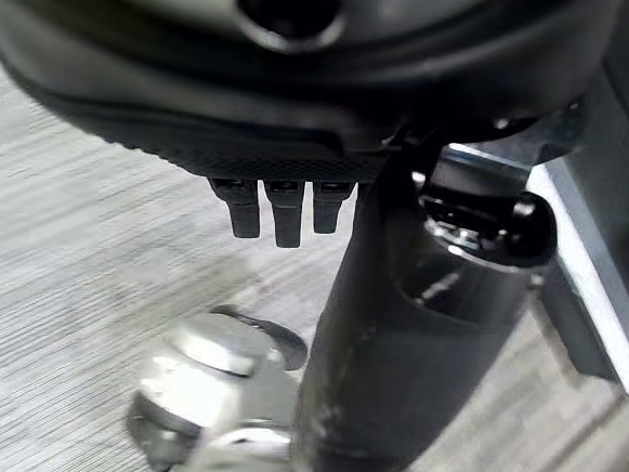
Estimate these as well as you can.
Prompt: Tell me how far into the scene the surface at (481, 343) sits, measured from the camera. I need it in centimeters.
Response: approximately 6.8 cm

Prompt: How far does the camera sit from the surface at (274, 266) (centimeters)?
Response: approximately 60.9 cm

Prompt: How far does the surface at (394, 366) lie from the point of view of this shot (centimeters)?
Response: approximately 7.6 cm

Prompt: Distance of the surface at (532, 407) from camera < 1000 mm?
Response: yes

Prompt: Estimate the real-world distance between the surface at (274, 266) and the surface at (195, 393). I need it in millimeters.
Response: approximately 374 mm

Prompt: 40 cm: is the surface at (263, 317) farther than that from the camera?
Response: yes

